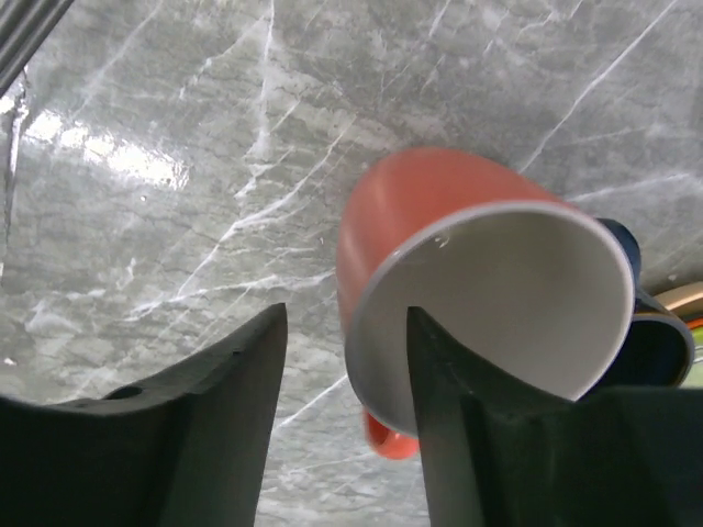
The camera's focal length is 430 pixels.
<question>quick q: the surface at x=114, y=147 farther from cam than the surface at x=62, y=347? Yes or no?</question>
<answer>No</answer>
<question>Tell me whether the surface at x=640, y=198 is closer to the camera than the surface at x=419, y=359. Yes or no?</question>
<answer>No</answer>
<question>Determine the distance from the surface at x=242, y=483 to the surface at x=419, y=359. Measure in centimeters. Number only.</question>
<answer>5.2</answer>
